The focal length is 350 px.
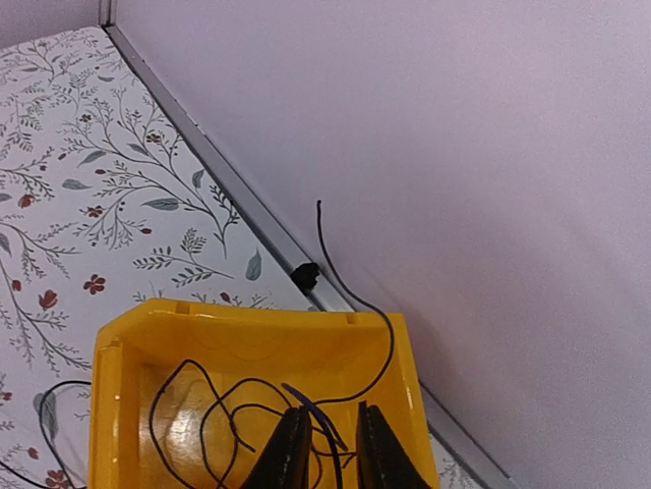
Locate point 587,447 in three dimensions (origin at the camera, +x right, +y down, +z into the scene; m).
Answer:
(0.195, 0.154, 0.177)

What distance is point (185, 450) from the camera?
0.576 feet

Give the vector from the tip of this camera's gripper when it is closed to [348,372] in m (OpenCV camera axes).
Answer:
(0.014, 0.039, 0.140)

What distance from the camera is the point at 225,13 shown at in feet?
0.877

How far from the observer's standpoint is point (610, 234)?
13.5cm

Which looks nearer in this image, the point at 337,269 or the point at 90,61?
the point at 337,269

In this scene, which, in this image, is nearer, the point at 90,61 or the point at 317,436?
the point at 317,436

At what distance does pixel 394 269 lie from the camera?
0.254 metres

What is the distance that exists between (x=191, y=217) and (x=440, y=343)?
228 millimetres

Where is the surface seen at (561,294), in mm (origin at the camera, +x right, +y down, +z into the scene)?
(135, 30, 167)

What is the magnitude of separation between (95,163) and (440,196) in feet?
1.000

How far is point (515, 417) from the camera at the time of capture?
219 millimetres

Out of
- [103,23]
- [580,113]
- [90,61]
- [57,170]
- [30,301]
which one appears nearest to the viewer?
[580,113]

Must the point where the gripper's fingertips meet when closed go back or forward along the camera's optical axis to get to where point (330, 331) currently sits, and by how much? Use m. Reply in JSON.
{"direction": "forward", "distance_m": 0.087}

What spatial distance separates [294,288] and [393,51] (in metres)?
0.190

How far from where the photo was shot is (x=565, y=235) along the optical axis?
155mm

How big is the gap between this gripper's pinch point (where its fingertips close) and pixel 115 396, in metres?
0.125

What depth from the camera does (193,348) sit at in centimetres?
18.0

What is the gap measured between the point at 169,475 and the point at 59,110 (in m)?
0.385

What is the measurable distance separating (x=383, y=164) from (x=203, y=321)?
14.7 cm

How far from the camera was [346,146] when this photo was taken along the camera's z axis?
0.239 metres

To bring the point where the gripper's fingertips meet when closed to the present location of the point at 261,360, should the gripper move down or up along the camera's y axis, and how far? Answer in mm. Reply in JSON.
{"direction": "down", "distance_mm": 20}

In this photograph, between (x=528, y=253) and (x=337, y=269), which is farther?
(x=337, y=269)

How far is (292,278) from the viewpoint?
0.291 metres

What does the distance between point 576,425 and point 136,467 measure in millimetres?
291

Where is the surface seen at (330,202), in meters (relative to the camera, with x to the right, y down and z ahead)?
(0.002, -0.032, 0.273)

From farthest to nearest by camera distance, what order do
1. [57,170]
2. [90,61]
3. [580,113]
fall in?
[90,61] → [57,170] → [580,113]
